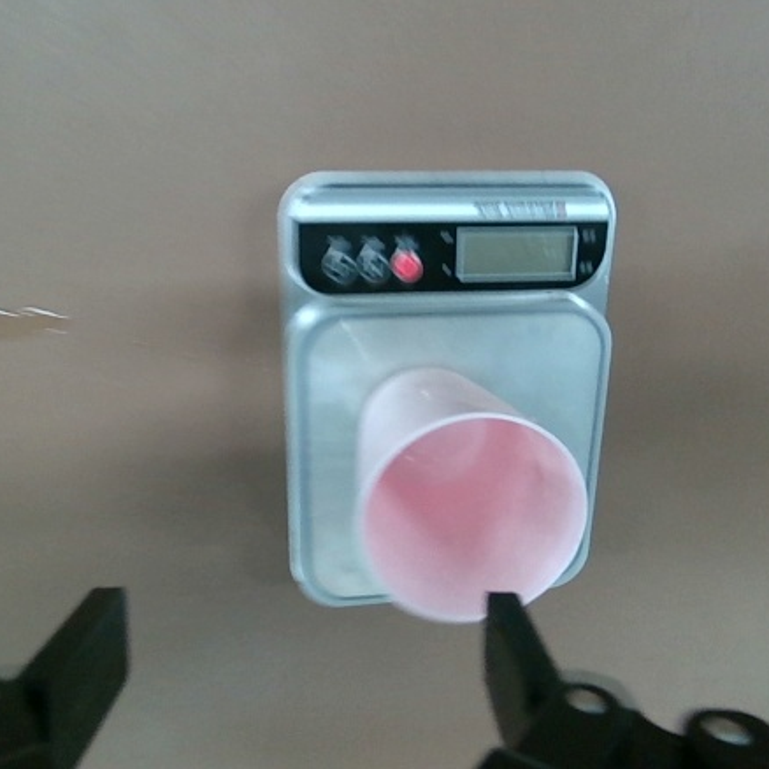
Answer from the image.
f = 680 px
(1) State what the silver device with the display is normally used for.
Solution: It is a digital scale, normally used for weighing things.
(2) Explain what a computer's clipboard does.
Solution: It temporarily holds copied or cut data so that it can be pasted somewhere else.
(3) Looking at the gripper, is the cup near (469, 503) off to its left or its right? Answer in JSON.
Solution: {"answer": "right"}
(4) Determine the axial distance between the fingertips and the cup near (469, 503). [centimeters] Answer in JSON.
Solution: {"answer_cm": 14.6}
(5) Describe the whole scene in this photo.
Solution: A silver digital scale with a row of buttons and a small display lies on a plain brownish surface. A pale pink cup stands on its platform, seen from above with its open end facing the camera. Dark gripper fingers reach in from the bottom of the view.
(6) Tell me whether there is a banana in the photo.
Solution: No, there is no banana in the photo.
